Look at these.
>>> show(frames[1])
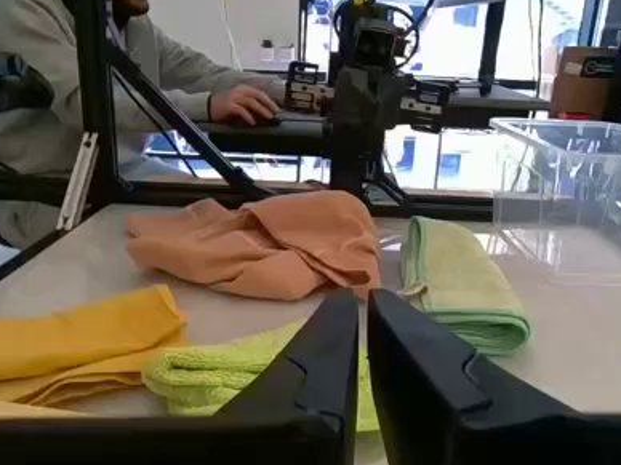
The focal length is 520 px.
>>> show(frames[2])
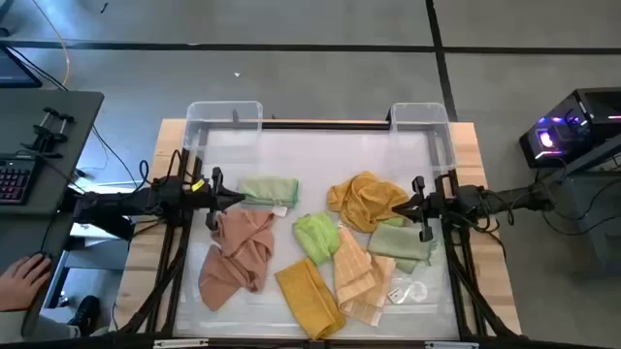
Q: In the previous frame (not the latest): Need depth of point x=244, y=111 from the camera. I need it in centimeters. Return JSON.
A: {"estimate_cm": 103.9}
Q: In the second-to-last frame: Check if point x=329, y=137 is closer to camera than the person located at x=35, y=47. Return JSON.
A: {"estimate": true}
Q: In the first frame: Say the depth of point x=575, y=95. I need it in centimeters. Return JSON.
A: {"estimate_cm": 219.9}
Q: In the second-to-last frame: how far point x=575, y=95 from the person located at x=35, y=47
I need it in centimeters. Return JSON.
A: {"estimate_cm": 207.3}
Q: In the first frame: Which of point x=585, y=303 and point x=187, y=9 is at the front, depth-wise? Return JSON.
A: {"estimate": "point x=585, y=303"}
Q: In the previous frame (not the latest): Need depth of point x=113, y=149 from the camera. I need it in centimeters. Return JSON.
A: {"estimate_cm": 77.4}
